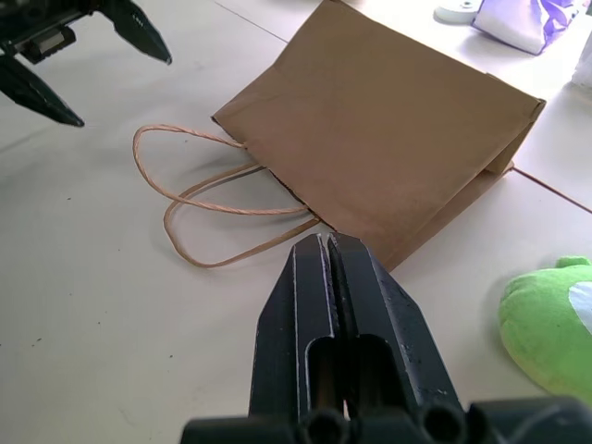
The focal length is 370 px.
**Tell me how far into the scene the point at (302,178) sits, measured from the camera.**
approx. 27.7 cm

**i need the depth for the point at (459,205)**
approx. 26.7 cm

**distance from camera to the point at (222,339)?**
approx. 21.0 cm

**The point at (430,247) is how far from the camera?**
approx. 24.8 cm

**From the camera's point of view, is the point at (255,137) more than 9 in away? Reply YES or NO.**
YES

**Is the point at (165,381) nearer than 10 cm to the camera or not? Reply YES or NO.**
NO

